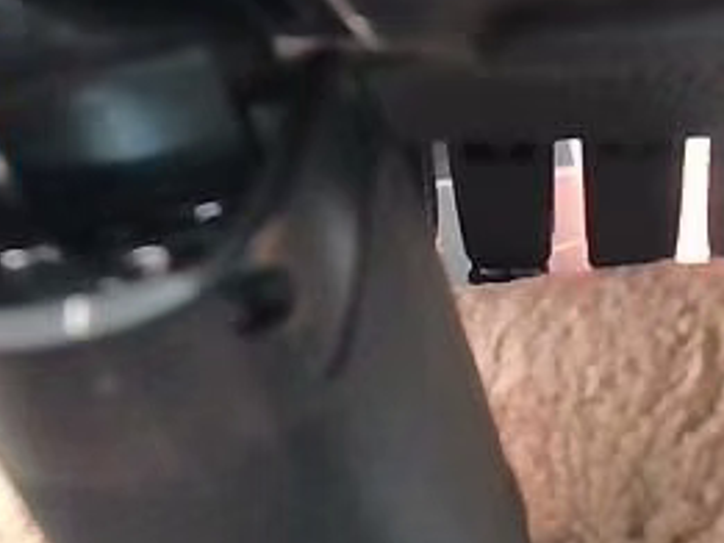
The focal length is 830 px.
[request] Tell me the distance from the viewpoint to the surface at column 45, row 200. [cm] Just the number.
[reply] 6.2
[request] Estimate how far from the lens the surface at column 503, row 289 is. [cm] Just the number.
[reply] 8.9
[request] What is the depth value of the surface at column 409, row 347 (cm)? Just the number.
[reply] 6.0
